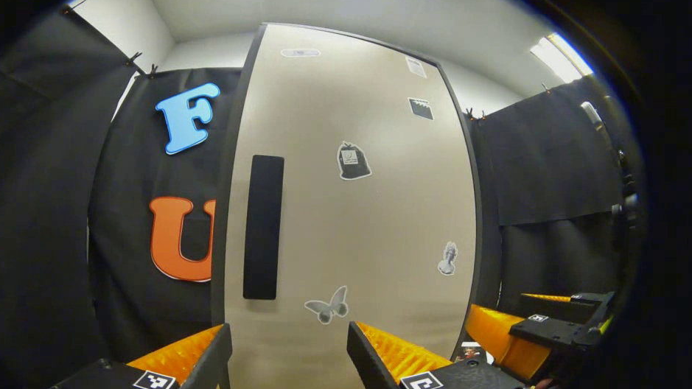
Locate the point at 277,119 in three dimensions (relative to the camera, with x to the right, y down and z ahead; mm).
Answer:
(-71, -96, 241)

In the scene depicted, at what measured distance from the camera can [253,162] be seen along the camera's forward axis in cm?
21.9

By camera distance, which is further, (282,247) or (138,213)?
(138,213)

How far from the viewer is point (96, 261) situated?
38.5 cm

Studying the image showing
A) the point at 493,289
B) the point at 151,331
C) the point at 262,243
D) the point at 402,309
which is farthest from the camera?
the point at 493,289

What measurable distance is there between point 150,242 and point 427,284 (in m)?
0.698

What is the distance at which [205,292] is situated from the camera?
1.657ft

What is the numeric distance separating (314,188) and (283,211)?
42 millimetres

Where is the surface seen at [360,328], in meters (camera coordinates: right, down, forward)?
(0.014, 0.098, 0.132)

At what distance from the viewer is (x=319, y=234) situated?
0.753ft

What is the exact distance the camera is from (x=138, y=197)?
1.674ft

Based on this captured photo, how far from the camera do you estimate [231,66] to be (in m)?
0.796

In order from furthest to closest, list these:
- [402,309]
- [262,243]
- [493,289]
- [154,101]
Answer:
[493,289], [154,101], [402,309], [262,243]

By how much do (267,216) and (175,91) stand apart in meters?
0.881

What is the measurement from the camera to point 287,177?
0.229 meters

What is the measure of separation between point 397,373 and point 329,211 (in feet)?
0.601

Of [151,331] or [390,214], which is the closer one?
[390,214]

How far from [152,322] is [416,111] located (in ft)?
2.882

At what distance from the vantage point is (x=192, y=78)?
712mm

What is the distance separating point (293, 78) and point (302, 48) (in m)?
0.083

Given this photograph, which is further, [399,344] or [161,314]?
[161,314]

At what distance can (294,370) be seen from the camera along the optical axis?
187 mm

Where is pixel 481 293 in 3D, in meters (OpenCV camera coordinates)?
(0.618, 0.444, 0.818)
